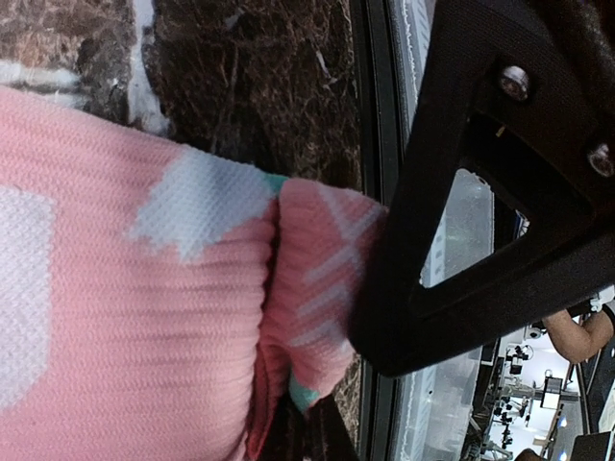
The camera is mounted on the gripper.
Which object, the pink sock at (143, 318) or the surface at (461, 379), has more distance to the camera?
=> The surface at (461, 379).
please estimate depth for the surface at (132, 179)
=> 5.7 centimetres.
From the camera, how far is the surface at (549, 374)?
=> 250.9 centimetres.
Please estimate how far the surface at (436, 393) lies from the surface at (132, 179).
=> 30.2 centimetres.
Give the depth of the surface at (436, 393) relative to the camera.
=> 26.0 centimetres.
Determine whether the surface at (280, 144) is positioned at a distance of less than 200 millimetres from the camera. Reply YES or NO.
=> YES.
